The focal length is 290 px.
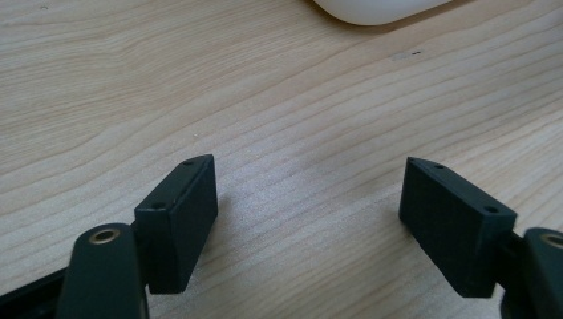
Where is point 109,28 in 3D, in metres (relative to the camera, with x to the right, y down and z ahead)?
(-0.093, -0.071, 0.154)

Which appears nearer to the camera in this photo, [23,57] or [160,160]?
[160,160]

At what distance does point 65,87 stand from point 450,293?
0.587 ft

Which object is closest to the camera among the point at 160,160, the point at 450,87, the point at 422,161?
the point at 422,161

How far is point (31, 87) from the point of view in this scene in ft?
0.44

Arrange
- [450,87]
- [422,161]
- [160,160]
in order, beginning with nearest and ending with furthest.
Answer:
[422,161]
[160,160]
[450,87]

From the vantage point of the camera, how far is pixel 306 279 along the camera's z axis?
0.313 feet

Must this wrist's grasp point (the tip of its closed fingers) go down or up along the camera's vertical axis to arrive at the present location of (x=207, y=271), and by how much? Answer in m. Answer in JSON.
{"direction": "down", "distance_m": 0.030}

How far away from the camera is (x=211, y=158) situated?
9.0 centimetres

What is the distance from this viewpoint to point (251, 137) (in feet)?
0.40

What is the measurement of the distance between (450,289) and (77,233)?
129mm

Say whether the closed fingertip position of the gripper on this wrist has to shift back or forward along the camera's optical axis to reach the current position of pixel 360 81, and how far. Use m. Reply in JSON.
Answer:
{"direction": "forward", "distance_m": 0.024}

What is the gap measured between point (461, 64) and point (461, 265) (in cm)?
11.8

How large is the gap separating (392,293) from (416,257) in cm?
1.5

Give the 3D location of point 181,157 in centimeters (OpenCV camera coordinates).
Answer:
(-4.1, -0.1, 11.7)

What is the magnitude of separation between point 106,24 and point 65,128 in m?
0.07

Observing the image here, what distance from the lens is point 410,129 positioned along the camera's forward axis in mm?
125

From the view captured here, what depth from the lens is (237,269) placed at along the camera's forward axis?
97 mm

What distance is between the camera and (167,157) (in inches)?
4.59

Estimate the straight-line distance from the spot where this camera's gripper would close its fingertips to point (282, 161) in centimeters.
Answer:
1.2

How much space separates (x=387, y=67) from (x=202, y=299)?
0.13 m

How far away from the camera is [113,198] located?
10.8 cm

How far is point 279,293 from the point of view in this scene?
93 millimetres

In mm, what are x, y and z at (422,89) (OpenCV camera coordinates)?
(67, -33, 136)

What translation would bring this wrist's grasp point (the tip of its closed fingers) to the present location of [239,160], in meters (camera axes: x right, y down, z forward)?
(-0.027, -0.007, 0.003)

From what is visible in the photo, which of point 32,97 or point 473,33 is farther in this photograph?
point 473,33
